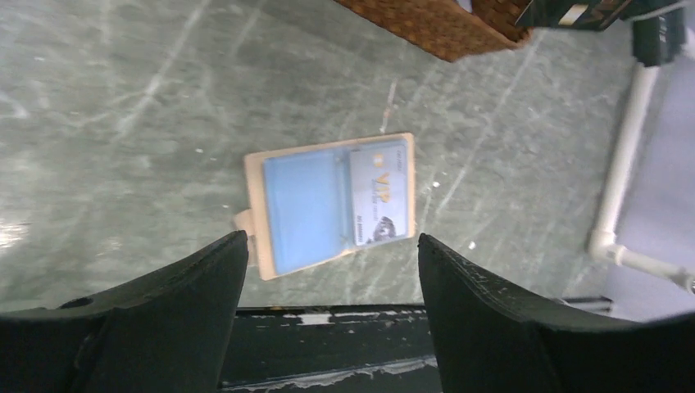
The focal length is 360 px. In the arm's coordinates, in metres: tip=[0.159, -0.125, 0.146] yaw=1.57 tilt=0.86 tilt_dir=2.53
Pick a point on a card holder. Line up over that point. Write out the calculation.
Card holder: pixel (297, 219)
Where the gripper would land: (234, 187)
Gap right in the image ≈ 0.043 m
Gap up in the image ≈ -0.027 m
Image right, in the arm's axes = (cos(yaw), sin(yaw)) = (cos(1.57), sin(1.57)) = (0.001, 1.000)
Image up, in the arm's axes = (-sin(yaw), cos(yaw)) = (-1.000, 0.001)
Move = gap right · image right + gap up · image up = 0.043 · (0.001, 1.000) + (-0.027) · (-1.000, 0.001) = (0.027, 0.043) m
Goal = tip + move = (0.159, -0.125) + (0.027, 0.043) = (0.186, -0.082) m
Length of the move = √(0.027² + 0.043²) = 0.051 m
Already lined up (within 0.02 m)? 0.051 ≥ 0.02, so no
